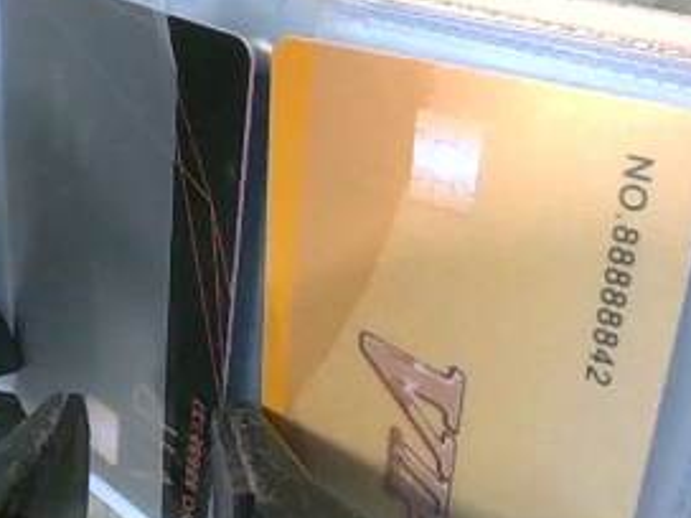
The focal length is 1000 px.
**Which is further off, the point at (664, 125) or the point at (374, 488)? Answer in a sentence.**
Of the point at (664, 125) and the point at (374, 488), the more distant from the viewpoint is the point at (374, 488).

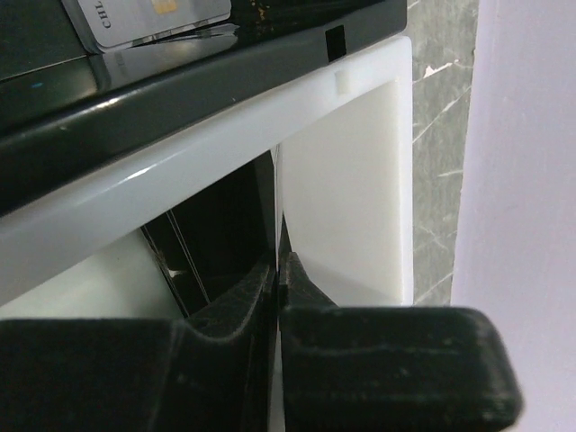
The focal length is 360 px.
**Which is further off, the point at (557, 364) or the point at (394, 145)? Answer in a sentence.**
Of the point at (557, 364) and the point at (394, 145), the more distant from the viewpoint is the point at (557, 364).

